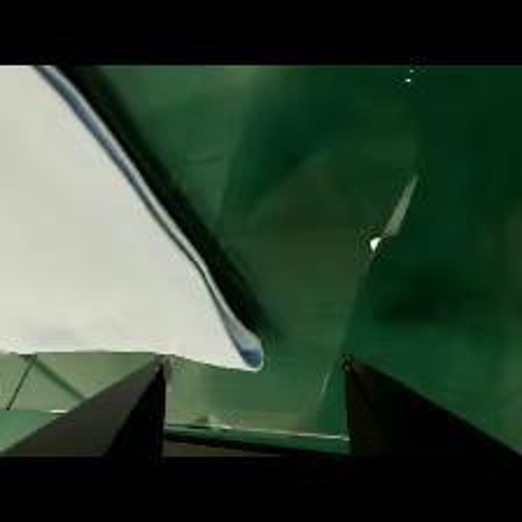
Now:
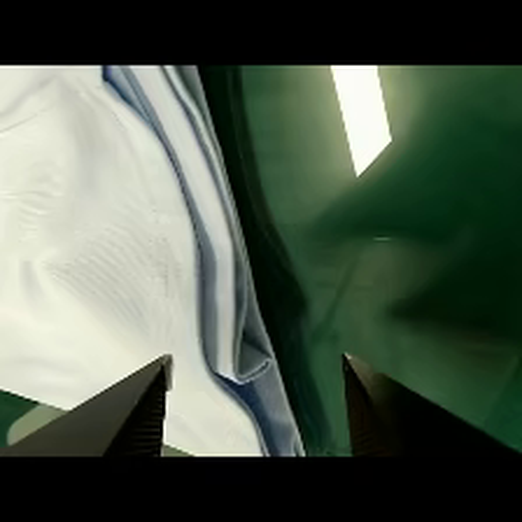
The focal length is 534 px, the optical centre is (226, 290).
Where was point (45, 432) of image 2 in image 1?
on the gripper
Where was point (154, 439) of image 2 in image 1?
on the gripper
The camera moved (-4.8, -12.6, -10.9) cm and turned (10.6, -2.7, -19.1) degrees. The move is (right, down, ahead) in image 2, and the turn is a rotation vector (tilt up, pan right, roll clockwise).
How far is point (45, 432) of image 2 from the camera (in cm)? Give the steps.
Same point in image 1: it moves with the camera, so can't triangulate
Depth by eye ≈ 11.2 cm
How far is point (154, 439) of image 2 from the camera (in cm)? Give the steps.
Same point in image 1: it moves with the camera, so can't triangulate
Depth by eye ≈ 15.0 cm
